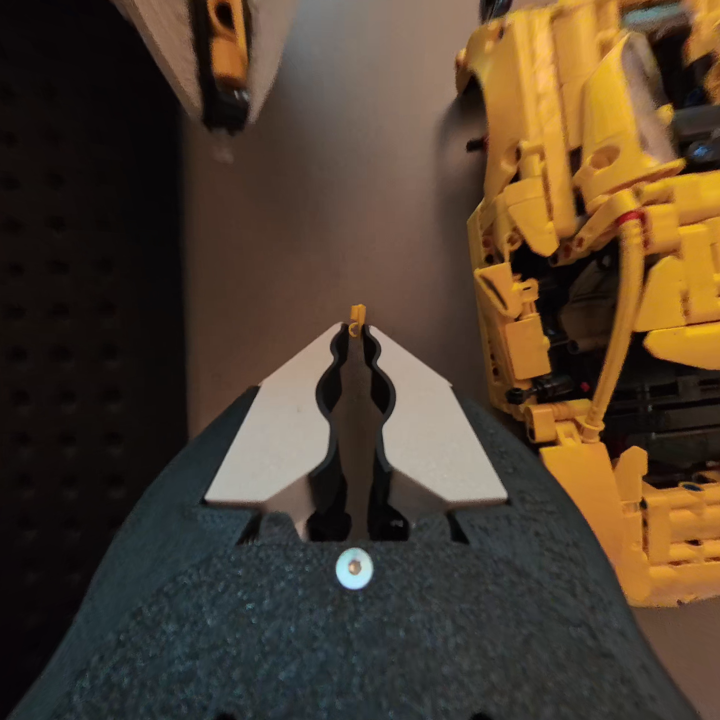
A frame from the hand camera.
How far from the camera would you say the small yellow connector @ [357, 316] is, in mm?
About 153 millimeters.
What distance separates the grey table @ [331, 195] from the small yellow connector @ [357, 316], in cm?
About 7.2 centimeters.
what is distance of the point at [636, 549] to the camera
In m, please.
About 0.123 meters.
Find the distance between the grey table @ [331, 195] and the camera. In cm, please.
About 16.7 centimeters.
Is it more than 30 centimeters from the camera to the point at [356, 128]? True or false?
False.
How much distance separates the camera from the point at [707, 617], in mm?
About 159 millimeters.
